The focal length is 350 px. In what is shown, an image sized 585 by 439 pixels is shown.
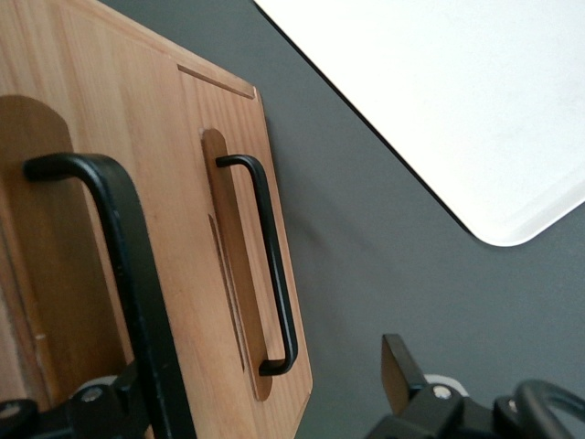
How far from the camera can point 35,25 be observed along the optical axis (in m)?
0.130

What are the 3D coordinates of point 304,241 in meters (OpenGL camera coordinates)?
(0.009, -0.024, -0.386)

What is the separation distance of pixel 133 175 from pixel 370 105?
245mm

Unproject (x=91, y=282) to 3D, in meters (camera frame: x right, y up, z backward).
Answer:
(-0.077, -0.023, -0.131)

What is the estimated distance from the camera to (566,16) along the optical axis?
289 mm

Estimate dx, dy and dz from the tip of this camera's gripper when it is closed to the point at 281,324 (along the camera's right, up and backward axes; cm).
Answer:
(-0.2, -2.2, -9.9)

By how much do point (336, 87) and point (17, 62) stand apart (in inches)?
10.82

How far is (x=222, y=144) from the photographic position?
0.872 ft

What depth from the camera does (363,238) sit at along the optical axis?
0.367m

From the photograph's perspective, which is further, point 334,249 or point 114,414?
point 334,249

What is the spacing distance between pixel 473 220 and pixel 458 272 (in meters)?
0.053

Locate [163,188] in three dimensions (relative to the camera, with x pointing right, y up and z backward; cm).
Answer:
(-7.2, 1.7, -18.9)

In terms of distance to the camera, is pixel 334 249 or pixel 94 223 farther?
pixel 334 249

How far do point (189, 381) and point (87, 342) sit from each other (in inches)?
2.92

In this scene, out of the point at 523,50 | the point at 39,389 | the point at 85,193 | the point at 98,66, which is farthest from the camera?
the point at 523,50

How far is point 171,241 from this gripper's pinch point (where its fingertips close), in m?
0.079

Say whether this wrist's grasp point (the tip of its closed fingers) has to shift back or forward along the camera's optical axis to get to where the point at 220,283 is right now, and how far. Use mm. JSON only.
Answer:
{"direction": "forward", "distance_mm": 77}

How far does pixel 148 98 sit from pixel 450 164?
10.41 inches

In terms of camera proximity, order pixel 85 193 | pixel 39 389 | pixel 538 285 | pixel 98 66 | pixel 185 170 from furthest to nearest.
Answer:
pixel 538 285
pixel 185 170
pixel 98 66
pixel 85 193
pixel 39 389

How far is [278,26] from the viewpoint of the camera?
353mm

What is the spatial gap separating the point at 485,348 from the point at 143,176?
352 mm

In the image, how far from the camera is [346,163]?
0.360 m

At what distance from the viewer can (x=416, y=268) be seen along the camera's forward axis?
357 millimetres

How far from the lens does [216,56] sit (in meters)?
0.378

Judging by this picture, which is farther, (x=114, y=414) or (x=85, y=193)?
(x=85, y=193)

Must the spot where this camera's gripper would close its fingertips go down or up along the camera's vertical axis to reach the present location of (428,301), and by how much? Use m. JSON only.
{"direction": "down", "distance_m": 0.030}

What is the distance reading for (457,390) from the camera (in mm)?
97
